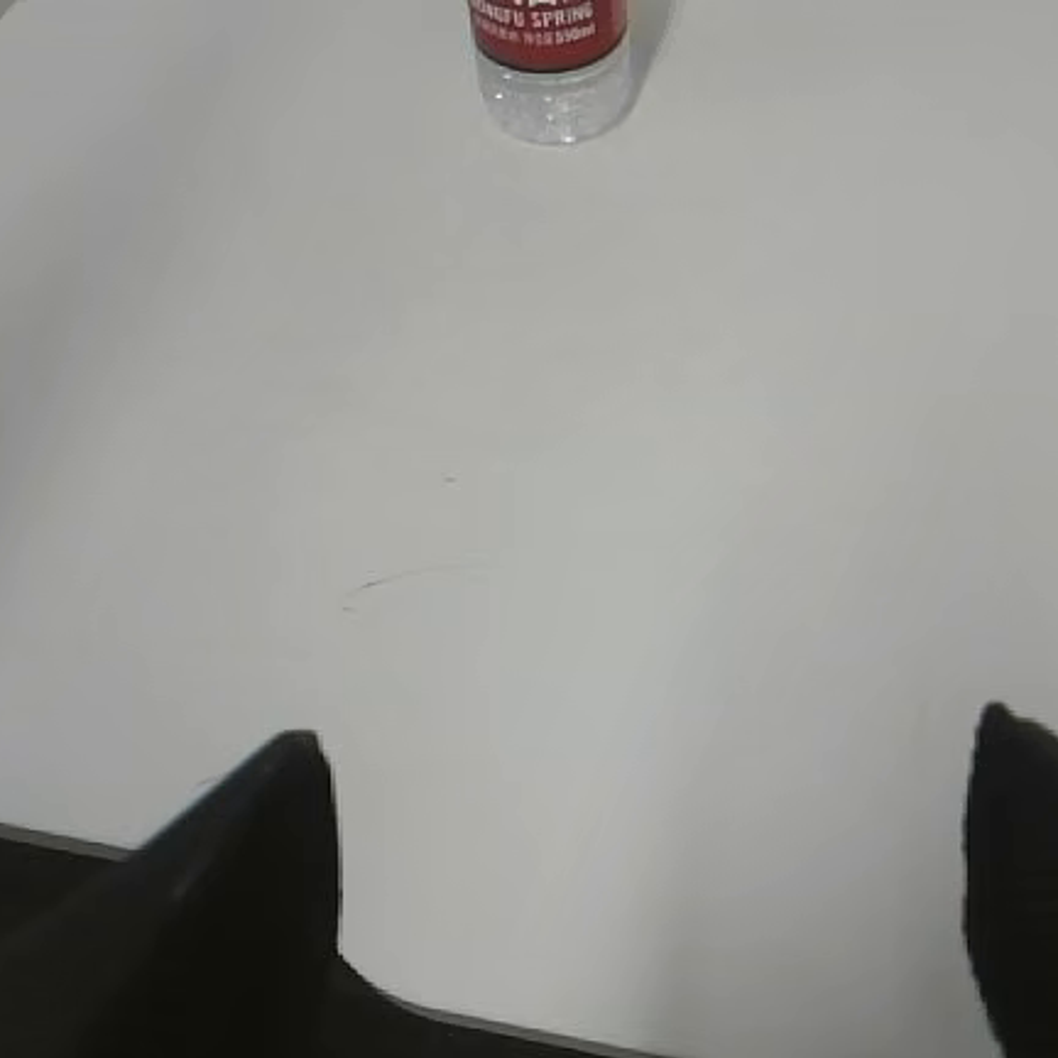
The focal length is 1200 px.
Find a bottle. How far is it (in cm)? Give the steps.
Pixel: (554, 72)
Opposite edges: (478, 72), (633, 72)
Size in pixels = 633 - 478 = 155 px
True size ≈ 6.3 cm
Depth = focal length * true size / size in pixels = 1200 * 6.3 / 155 = 48.8 cm
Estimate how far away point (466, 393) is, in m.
0.431
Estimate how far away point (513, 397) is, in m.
0.429
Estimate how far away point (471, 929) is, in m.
0.325
